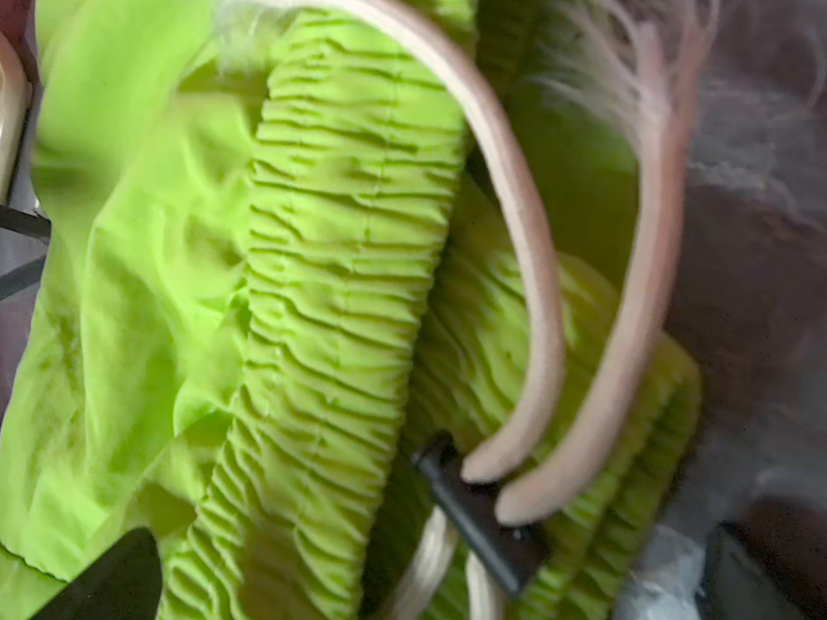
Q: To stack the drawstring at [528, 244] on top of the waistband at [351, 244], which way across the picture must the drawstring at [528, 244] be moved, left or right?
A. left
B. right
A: A. left
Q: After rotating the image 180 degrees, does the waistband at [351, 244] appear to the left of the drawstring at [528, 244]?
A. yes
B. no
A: B. no
